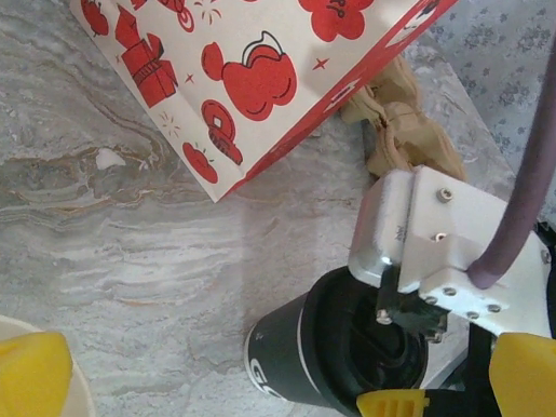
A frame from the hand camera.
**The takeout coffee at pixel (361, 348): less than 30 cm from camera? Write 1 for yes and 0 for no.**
1

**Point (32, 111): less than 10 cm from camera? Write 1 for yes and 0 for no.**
0

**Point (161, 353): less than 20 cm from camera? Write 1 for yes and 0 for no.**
0

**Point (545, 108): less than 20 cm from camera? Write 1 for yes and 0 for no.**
1

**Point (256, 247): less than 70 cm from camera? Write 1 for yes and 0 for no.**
1

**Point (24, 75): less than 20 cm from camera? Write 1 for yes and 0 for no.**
0

